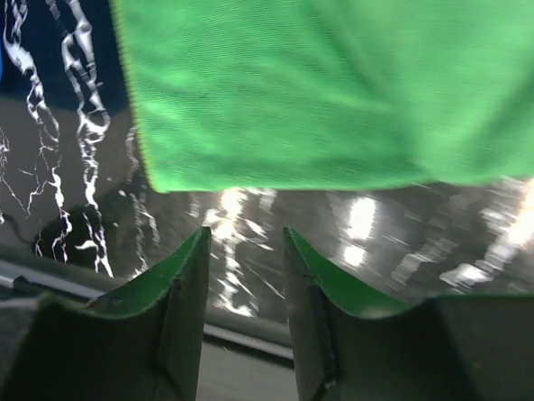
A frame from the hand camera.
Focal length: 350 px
side shift to align with the green microfibre towel seen at <278, 79> (inches; count right as positive): +0.8
the green microfibre towel seen at <278, 79> distance from viewpoint (inches): 8.7
